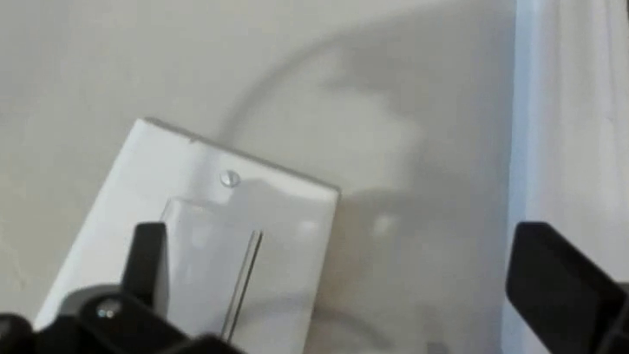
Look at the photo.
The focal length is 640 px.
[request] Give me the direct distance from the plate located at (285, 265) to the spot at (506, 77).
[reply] 16.0 cm
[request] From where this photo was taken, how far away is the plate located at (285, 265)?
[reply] 21.3 cm
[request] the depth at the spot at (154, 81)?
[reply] 24.6 cm
